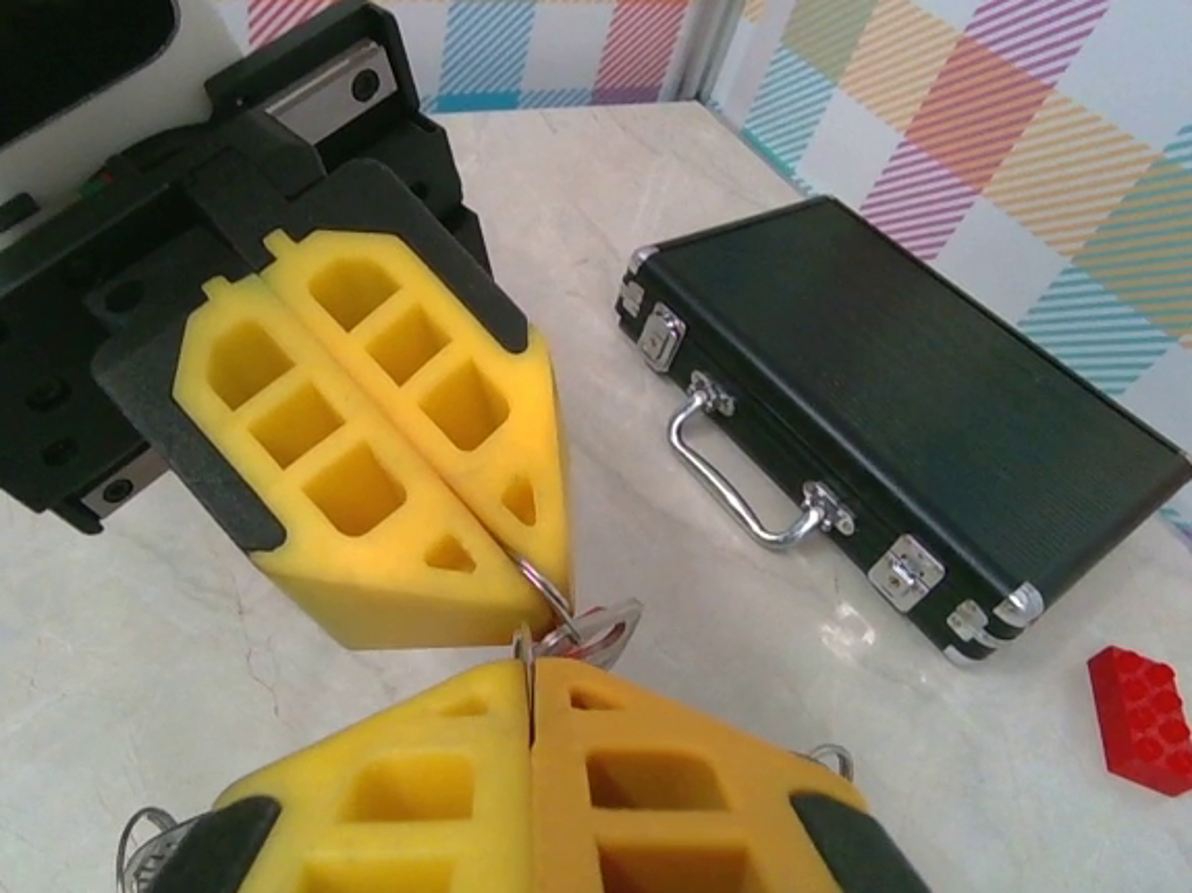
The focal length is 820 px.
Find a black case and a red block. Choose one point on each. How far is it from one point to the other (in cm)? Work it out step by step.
Black case: at (987, 476), depth ≈ 42.8 cm
Red block: at (1139, 705), depth ≈ 40.2 cm
Offset across the image ≈ 12.7 cm
Depth offset = 42.8 − 40.2 = 2.6 cm
Total distance = √(offset across the image² + depth offset²) = √(12.7² + 2.6²) = 13.0 cm
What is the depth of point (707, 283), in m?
0.505
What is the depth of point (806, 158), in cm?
78.4
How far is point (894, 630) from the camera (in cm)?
43.1
